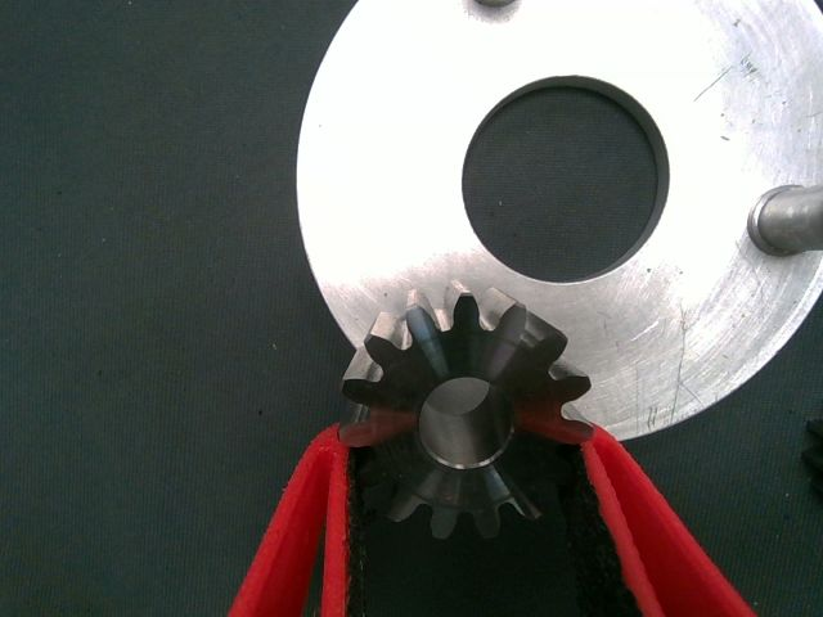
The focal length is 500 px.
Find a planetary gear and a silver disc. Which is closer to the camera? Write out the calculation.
Planetary gear: at (464, 423), depth ≈ 9.0 cm
Silver disc: at (372, 193), depth ≈ 13.2 cm
Depths: 9.0 < 13.2
Closer: planetary gear
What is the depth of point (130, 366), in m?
0.149
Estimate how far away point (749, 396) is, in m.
0.135
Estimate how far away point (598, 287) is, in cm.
13.1
